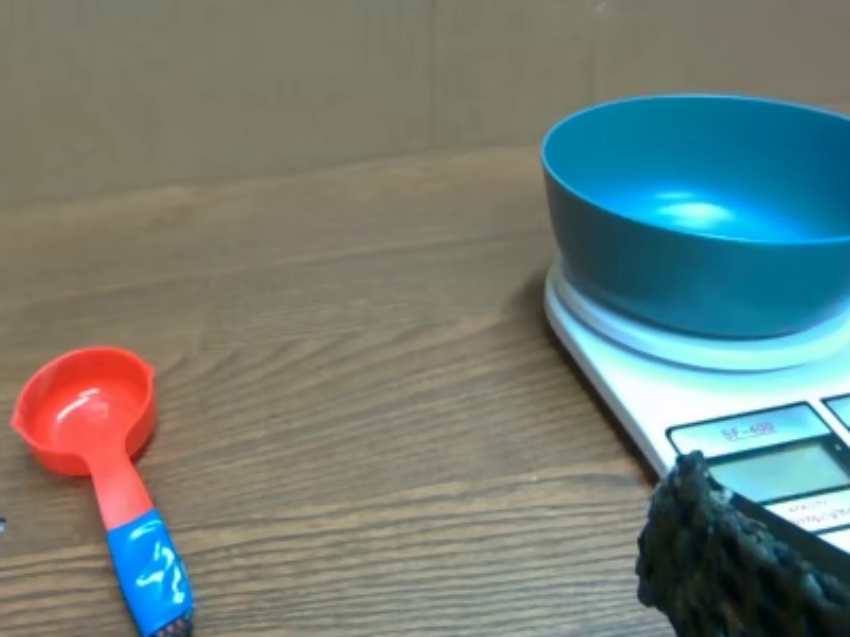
[request] If you had to point to where the white scale at (842, 423) isn't, would you point right or left of centre?
[reply] Left
[request] To lose sight of the blue bowl at (742, 204) as quickly as possible by panning, which way should the camera go, right or left?
[reply] Left
[request] Hit the blue bowl at (742, 204) sideways toward the nearest side edge of the frame. Which way is that, right or left?
[reply] Right
